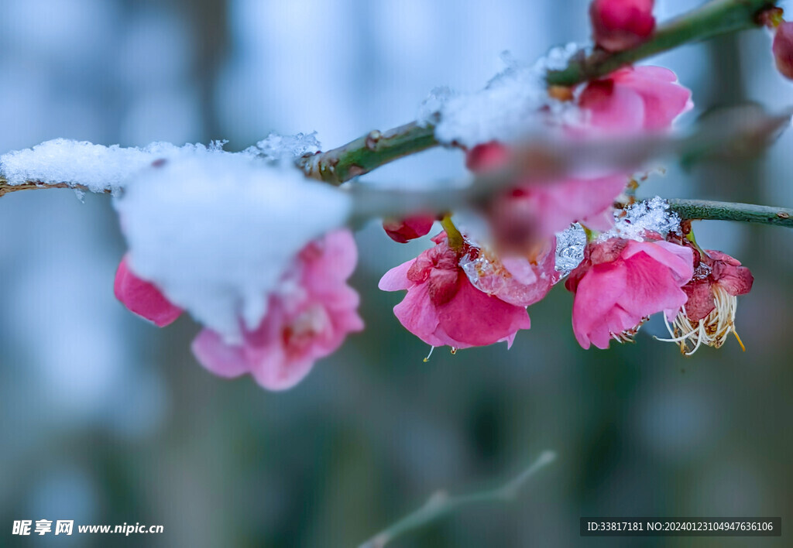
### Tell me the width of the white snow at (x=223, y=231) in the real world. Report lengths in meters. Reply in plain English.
A gripper closing on the white snow at (x=223, y=231) needs an opening of about 0.033 m.

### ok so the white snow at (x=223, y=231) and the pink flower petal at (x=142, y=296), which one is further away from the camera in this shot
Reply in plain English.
Of the two, the white snow at (x=223, y=231) and the pink flower petal at (x=142, y=296), the farther is the pink flower petal.

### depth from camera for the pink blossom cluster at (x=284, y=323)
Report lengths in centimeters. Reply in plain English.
Seen from the camera, the pink blossom cluster at (x=284, y=323) lies at a depth of 12.0 cm.

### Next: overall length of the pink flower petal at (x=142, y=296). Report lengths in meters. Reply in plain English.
The actual length of the pink flower petal at (x=142, y=296) is close to 0.013 m.

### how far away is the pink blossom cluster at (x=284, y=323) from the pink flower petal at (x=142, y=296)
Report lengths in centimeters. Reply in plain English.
The distance from the pink flower petal at (x=142, y=296) to the pink blossom cluster at (x=284, y=323) is 3.0 cm.

